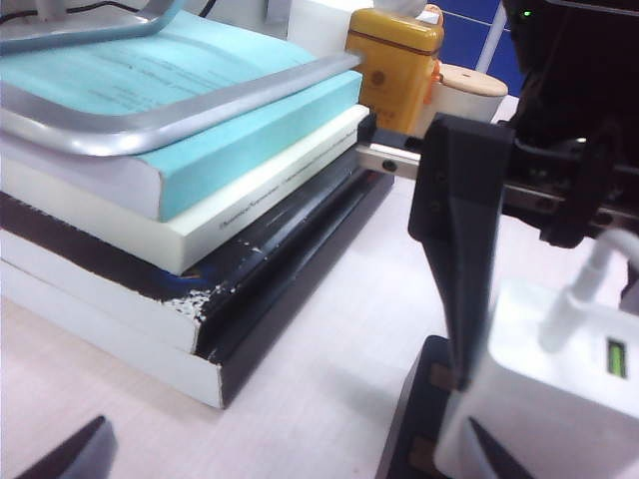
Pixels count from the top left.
For this photo, is the point at column 202, row 440 or the point at column 548, row 82 closer to the camera?
Answer: the point at column 548, row 82
dist the point at column 202, row 440 to the point at column 548, row 82? Roughly is fine.
Answer: 0.19 metres
What's the camera's distance to the point at column 592, row 107? Roughly is fine.
Answer: 0.16 metres
